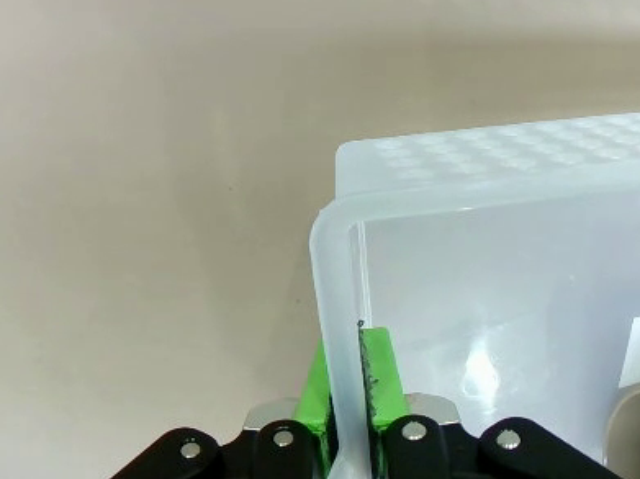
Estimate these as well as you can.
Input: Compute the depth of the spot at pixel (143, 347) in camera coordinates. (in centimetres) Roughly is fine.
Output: 25 centimetres.
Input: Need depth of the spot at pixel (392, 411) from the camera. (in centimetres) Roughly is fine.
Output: 11 centimetres.
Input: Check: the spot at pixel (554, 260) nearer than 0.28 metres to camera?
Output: Yes.
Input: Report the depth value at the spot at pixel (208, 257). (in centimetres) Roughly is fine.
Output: 23 centimetres.
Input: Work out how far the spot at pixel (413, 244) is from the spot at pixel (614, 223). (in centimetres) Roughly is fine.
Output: 8 centimetres.
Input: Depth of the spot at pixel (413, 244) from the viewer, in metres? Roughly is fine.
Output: 0.20 metres.
